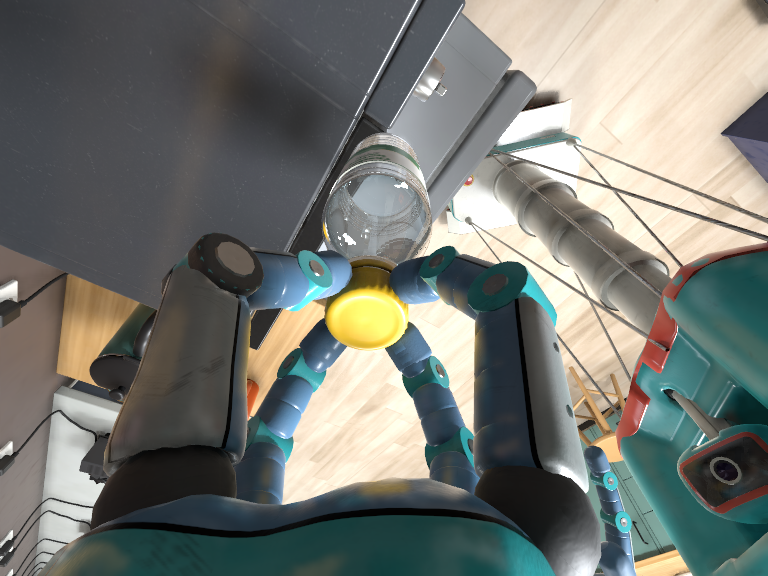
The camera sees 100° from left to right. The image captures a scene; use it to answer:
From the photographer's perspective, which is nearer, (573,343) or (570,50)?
(570,50)

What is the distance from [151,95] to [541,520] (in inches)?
15.36

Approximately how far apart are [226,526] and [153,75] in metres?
0.37

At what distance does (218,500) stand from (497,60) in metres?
0.62

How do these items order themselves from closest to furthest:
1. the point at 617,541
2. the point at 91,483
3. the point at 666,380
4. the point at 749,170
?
the point at 617,541, the point at 666,380, the point at 91,483, the point at 749,170

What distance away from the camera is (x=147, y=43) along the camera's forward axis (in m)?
0.27

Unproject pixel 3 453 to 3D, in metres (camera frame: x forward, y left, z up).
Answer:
(0.825, 0.980, -0.426)

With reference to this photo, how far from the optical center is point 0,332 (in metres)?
0.61

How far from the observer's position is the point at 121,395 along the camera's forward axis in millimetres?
555

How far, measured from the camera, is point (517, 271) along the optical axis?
70 mm

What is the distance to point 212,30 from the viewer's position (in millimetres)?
260

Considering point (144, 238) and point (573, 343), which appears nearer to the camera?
point (144, 238)

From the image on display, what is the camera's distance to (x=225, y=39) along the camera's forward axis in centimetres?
26.3

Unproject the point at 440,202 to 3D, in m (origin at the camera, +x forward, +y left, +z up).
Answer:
(0.621, -0.110, 0.166)

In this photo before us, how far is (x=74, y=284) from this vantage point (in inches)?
28.17

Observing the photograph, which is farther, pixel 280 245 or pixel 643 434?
pixel 643 434

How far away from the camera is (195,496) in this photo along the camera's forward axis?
37 millimetres

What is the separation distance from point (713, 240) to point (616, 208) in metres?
0.57

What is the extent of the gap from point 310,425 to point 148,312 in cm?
212.8

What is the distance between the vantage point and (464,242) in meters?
1.60

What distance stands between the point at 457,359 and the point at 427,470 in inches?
55.71

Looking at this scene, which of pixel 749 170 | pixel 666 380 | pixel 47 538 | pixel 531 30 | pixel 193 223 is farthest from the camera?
pixel 47 538

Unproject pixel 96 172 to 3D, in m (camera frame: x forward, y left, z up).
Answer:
(0.323, 0.290, 0.117)
